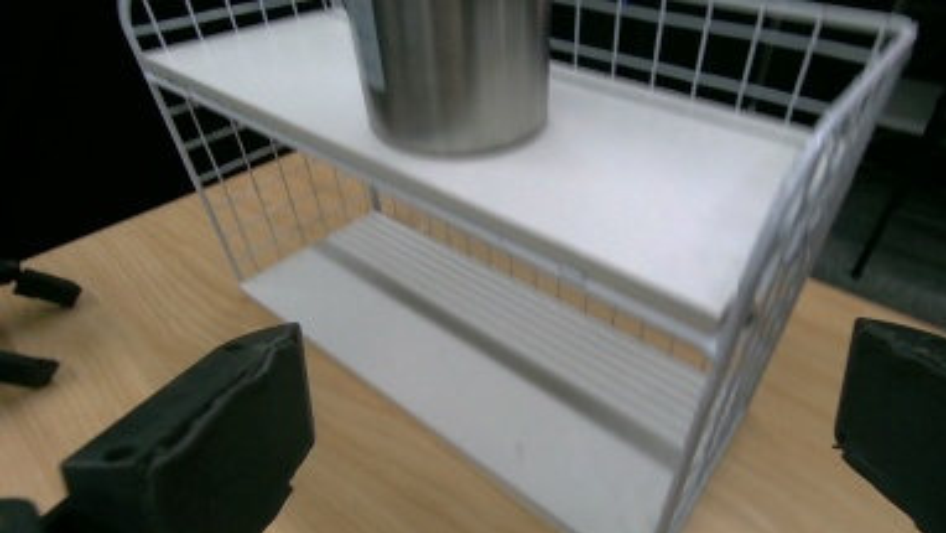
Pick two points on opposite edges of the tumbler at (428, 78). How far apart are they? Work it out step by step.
Real span ≈ 8.0 cm
Endpoints: (362, 78), (548, 78)
Span in pixels = 548 - 362 = 186 px
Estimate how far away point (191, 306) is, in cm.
46.2
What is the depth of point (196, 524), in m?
0.060
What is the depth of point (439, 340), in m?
0.418
